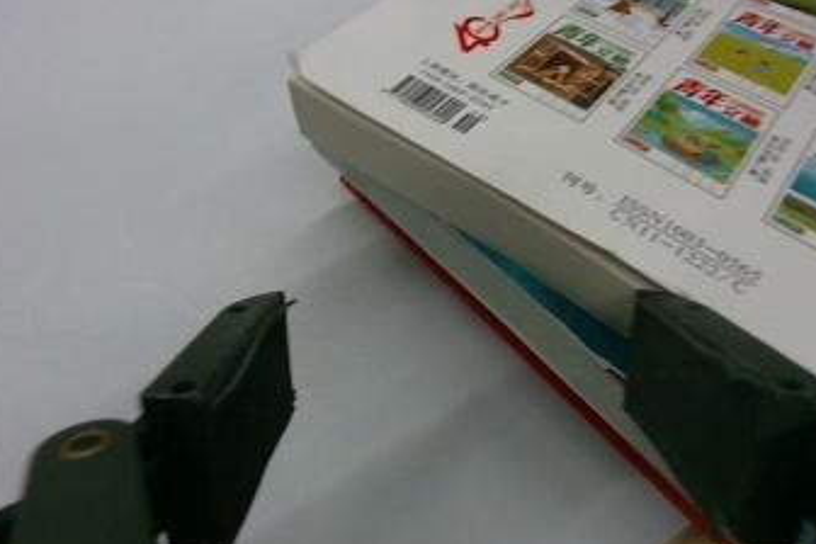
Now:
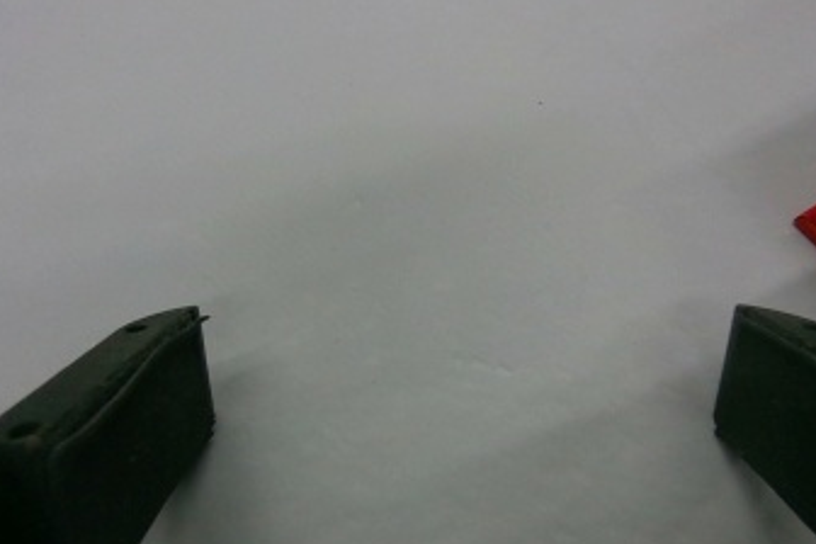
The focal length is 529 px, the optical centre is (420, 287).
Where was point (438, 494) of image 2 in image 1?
[107, 348]
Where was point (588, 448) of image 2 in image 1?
[196, 312]
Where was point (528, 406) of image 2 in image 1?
[165, 297]
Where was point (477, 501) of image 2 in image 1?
[128, 348]
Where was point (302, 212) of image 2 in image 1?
[44, 214]
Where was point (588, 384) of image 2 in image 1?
[202, 281]
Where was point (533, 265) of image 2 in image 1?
[182, 224]
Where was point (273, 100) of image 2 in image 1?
[32, 151]
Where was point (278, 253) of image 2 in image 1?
[27, 239]
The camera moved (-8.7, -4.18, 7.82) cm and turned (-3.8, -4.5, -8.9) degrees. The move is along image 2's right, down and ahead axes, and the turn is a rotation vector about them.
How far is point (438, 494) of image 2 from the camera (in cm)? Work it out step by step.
Same point in image 1: (107, 348)
Lens distortion: small
With the camera's turn undone = (107, 348) rotated by (3.8, 4.5, 8.9) degrees = (159, 267)
Disparity in x = 159 - 438 = -279 px
Pixels from centre = 159 - 420 = -261 px
Depth = (focal length * move right - pixels from centre * move ahead) / disparity = (529 * (-8.7) - (-261) * 7.82) / (-279) = (-4602.3 - (-2041.02)) / (-279) = -2561.28 / (-279) = 9.2 cm
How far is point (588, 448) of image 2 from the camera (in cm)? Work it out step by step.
Same point in image 1: (196, 312)
Lens distortion: small
With the camera's turn undone = (196, 312) rotated by (3.8, 4.5, 8.9) degrees = (245, 246)
Disparity in x = 245 - 588 = -343 px
Pixels from centre = 245 - 420 = -175 px
Depth = (focal length * move right - pixels from centre * move ahead) / disparity = (529 * (-8.7) - (-175) * 7.82) / (-343) = (-4602.3 - (-1368.5)) / (-343) = -3233.8 / (-343) = 9.4 cm
